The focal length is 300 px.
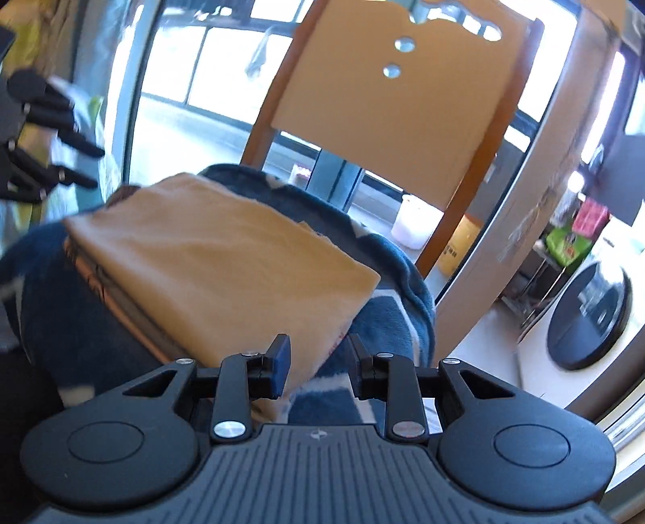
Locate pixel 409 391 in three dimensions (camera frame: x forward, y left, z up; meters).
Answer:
(0.072, -0.023, -0.031)

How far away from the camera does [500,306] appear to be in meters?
1.73

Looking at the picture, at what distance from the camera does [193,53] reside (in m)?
2.08

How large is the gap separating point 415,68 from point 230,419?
1.580ft

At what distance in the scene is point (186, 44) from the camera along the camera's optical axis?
2059mm

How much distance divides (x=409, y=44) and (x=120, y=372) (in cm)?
53.5

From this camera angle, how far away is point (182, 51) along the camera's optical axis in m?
2.11

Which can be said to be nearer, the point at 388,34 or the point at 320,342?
the point at 320,342

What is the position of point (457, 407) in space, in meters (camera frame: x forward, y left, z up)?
(0.066, -0.035, -0.034)

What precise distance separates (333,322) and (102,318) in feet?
0.64

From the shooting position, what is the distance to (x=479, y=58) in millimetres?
315

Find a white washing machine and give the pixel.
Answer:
(589, 319)

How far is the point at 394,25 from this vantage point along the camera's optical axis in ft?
1.13

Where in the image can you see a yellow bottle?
[460,246]

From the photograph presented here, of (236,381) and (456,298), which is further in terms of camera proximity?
(456,298)

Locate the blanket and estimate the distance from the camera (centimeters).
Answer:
(387, 319), 33.6 centimeters

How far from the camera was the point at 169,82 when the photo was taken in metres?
2.29

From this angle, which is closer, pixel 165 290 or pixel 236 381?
pixel 236 381

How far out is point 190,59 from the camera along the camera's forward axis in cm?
211.9

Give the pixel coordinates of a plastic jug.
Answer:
(415, 226)

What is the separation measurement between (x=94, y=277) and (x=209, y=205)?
0.459ft
